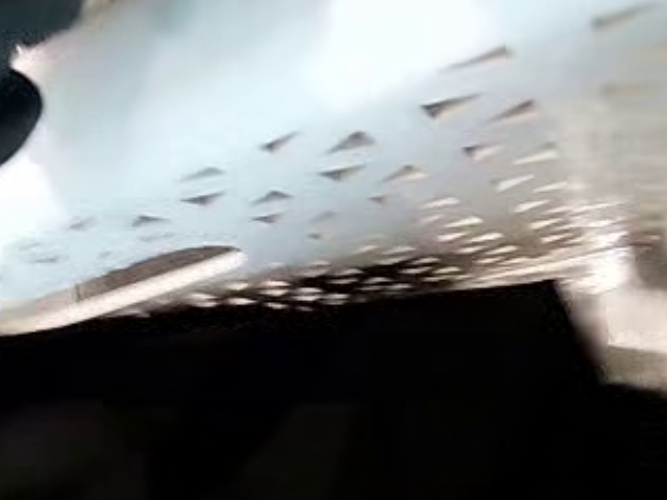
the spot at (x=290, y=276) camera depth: 15cm
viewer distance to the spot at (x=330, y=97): 7cm
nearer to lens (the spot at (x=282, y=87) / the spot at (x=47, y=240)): the spot at (x=282, y=87)
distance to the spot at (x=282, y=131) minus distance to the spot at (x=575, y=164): -3cm
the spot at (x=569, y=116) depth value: 9cm
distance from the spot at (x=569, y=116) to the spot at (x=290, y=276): 7cm
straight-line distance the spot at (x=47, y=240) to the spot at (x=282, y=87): 5cm
